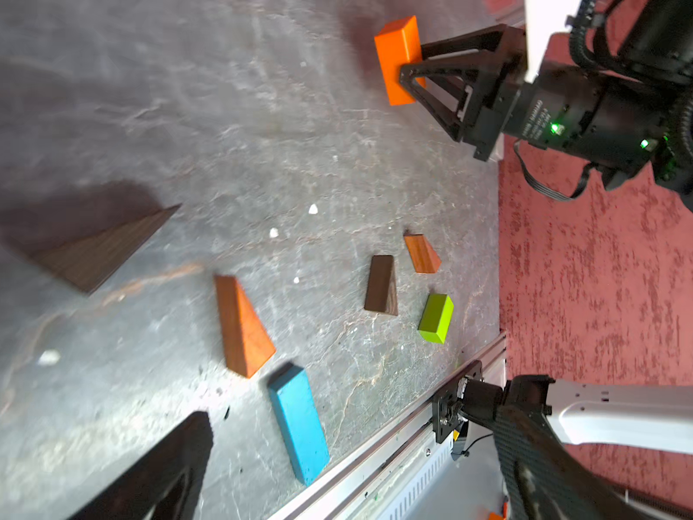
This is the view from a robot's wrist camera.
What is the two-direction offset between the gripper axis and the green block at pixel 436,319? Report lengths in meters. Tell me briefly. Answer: Shift 0.117 meters right and 0.171 meters down.
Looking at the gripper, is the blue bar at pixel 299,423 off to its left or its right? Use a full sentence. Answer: To reach the blue bar at pixel 299,423, the hand has to go left.
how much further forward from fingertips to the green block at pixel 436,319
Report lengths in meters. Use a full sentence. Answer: The approach depth from the fingertips to the green block at pixel 436,319 is about 0.270 meters.
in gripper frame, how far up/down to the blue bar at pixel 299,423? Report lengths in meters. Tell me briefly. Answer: Go 0.133 meters down.
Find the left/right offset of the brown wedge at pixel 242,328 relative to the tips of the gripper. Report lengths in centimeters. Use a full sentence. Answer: Seen from the wrist camera, the brown wedge at pixel 242,328 is offset from the fingertips by 7.1 centimeters left.
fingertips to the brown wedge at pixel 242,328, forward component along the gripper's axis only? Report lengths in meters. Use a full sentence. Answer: The brown wedge at pixel 242,328 lies ahead of the gripper tips, along the gripper axis, by 0.086 meters.
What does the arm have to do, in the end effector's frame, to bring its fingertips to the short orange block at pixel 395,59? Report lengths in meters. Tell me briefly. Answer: You'd move 0.038 meters right, 0.119 meters up and 0.251 meters forward.
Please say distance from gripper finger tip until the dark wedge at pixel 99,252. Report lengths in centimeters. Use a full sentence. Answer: The gap between the jaw tips and the dark wedge at pixel 99,252 is about 13.5 centimeters.
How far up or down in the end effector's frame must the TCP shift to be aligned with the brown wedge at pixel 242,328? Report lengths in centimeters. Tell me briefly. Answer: Move the gripper 3.4 centimeters down.
